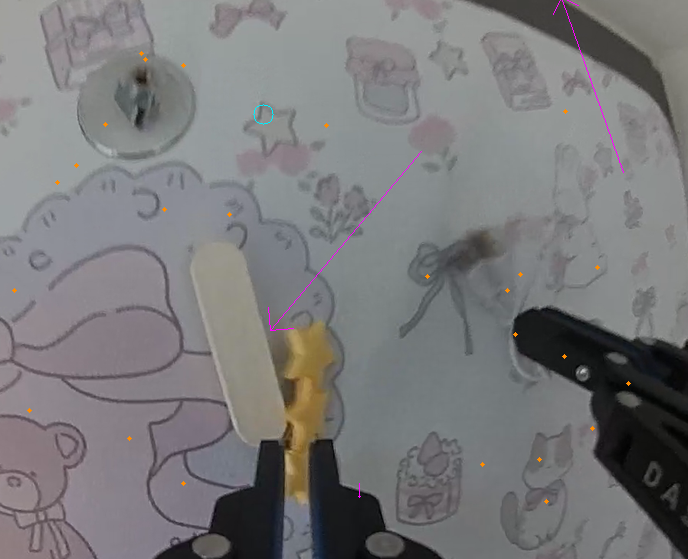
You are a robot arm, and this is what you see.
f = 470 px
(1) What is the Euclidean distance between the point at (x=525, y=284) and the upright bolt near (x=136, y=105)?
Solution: Around 8 inches.
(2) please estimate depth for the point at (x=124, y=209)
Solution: Roughly 6 inches.
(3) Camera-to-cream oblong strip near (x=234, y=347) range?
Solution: It's 6 inches away.
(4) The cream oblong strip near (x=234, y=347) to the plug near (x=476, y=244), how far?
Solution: Roughly 5 inches in a straight line.
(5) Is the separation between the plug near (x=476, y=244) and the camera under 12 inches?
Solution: Yes
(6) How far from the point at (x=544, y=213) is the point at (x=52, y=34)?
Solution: Close to 10 inches.
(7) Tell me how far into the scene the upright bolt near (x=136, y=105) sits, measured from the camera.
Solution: Looks like 6 inches.
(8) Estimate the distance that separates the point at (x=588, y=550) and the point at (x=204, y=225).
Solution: Around 12 inches, point to point.
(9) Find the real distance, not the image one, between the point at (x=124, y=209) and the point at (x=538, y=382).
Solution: They're about 8 inches apart.
